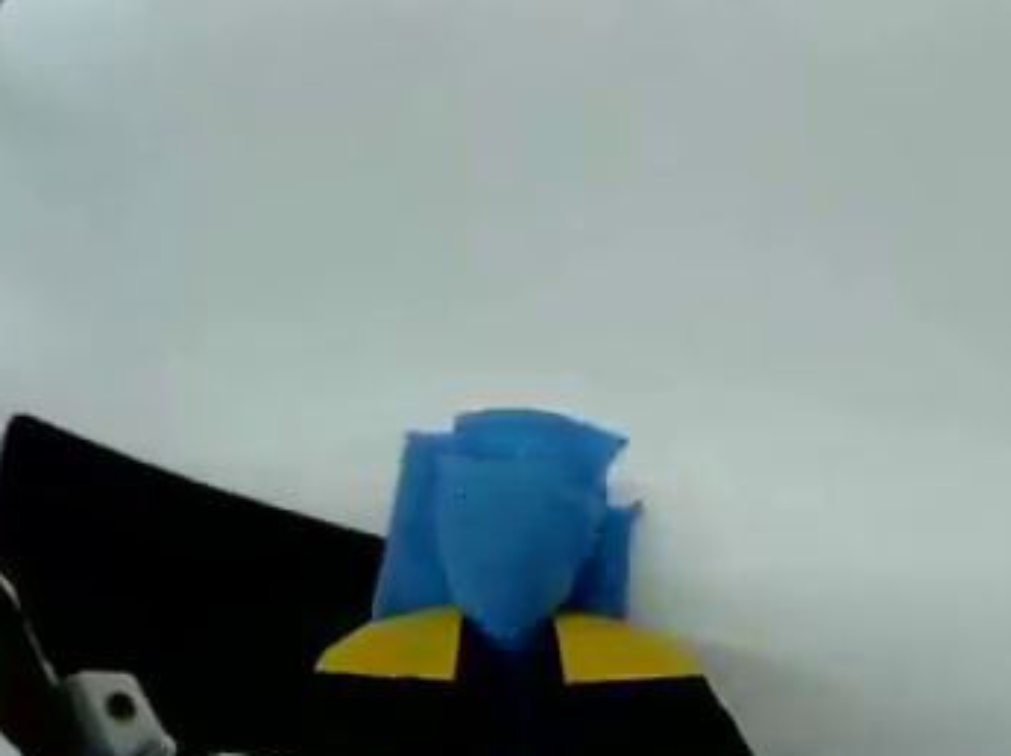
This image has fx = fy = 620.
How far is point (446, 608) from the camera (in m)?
0.108
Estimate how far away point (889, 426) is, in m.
0.148
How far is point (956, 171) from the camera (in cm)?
16.5
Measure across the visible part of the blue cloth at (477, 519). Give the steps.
True size ≈ 5.3 cm
Edge pixels: (394, 503), (629, 550)
Size in the image = √((629 − 394)² + (550 − 503)²) = 240 px
